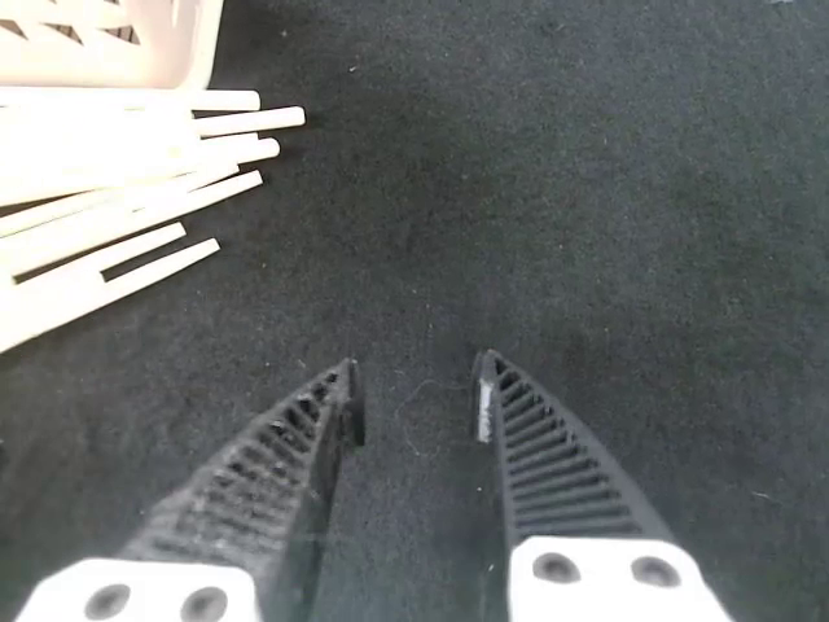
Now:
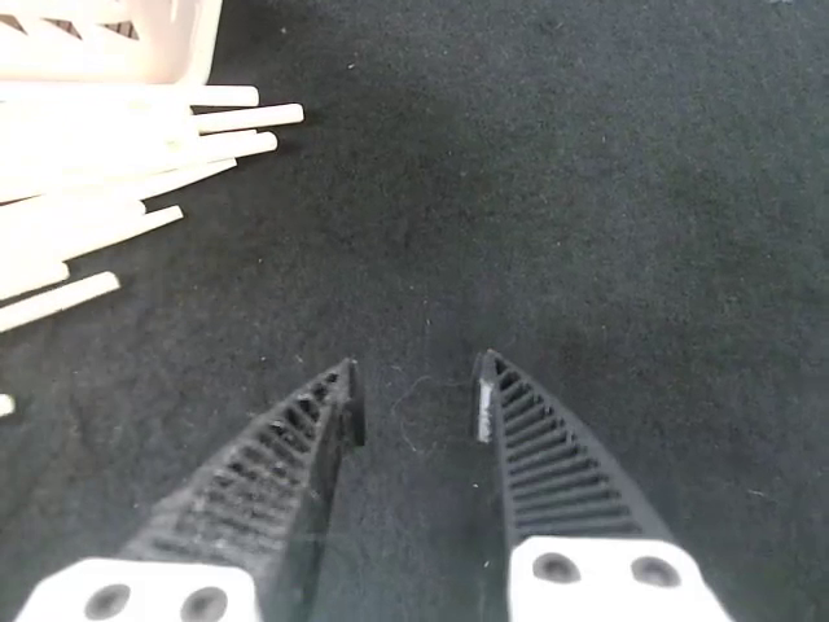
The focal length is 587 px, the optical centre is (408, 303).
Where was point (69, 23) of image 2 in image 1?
[69, 28]
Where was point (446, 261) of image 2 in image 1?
[448, 264]
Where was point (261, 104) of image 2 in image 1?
[262, 107]
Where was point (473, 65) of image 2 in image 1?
[474, 67]
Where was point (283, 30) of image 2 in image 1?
[283, 33]
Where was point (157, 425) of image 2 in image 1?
[161, 430]
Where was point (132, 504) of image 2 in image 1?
[139, 510]
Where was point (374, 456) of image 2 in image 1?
[378, 460]
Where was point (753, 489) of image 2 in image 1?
[756, 490]
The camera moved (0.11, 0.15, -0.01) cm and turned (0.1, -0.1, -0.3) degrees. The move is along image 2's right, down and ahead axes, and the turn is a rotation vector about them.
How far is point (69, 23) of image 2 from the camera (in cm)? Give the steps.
In image 1: (69, 28)
Lens distortion: small
Without the rotation = (69, 28) rotated by (-0.1, 0.1, 0.3) degrees = (72, 28)
Shift in y = 28 - 23 = 5 px, too small to triangulate
Estimated depth: about 16.9 cm
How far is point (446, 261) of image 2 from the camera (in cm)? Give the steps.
In image 1: (448, 264)
Lens distortion: small
Without the rotation = (448, 264) rotated by (-0.1, 0.1, 0.3) degrees = (449, 265)
Shift in y = 265 - 261 = 4 px, too small to triangulate
Estimated depth: about 19.1 cm
